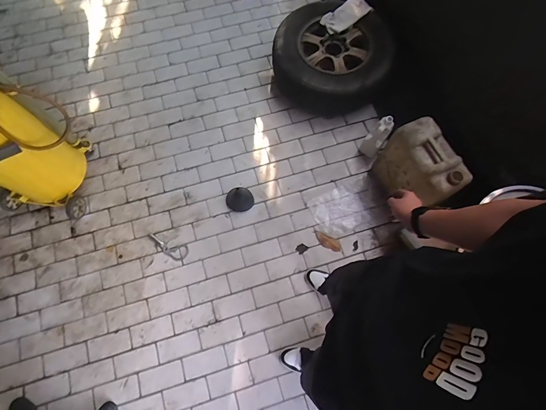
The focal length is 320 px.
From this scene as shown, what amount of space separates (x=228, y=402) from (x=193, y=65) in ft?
6.219

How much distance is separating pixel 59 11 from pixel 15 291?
1.846 meters

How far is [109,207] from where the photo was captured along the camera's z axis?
1728 mm

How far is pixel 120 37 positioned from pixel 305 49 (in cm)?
122.1

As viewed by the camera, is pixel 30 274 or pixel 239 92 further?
pixel 239 92

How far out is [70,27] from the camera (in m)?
2.115

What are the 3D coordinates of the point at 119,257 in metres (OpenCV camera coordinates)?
(-0.795, 0.272, 1.641)

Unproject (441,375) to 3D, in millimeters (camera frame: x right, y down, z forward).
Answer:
(162, 164, 305)

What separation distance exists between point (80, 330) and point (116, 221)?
1.802ft

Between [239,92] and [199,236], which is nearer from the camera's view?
[199,236]

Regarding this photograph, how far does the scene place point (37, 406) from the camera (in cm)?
142.1

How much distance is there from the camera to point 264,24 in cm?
219.8

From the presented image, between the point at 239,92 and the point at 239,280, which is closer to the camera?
the point at 239,280

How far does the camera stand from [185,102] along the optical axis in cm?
193.7

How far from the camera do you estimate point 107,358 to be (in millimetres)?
1491

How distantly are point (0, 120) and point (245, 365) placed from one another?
4.610 ft

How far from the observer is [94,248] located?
1.660 m

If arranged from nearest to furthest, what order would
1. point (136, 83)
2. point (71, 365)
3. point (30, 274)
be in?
point (71, 365), point (30, 274), point (136, 83)

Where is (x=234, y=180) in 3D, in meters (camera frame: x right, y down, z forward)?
(-0.217, -0.137, 1.779)

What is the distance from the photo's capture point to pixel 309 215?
1736 mm

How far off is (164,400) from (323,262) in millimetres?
977

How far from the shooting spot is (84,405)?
55.80 inches

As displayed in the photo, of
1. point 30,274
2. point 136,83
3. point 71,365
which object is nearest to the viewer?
point 71,365
